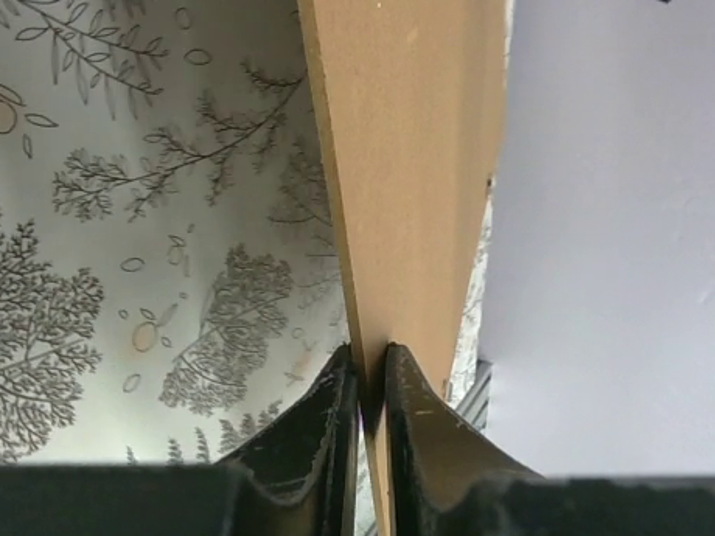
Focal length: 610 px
the spot at (510,280) ↔ the spot at (167,412) distance (m)	0.46
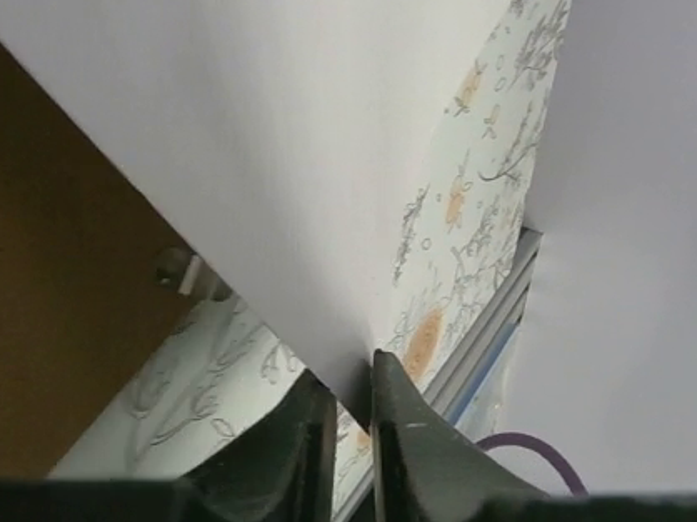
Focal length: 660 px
the spot at (167,220) ↔ the spot at (439,50) distance (m)	0.11
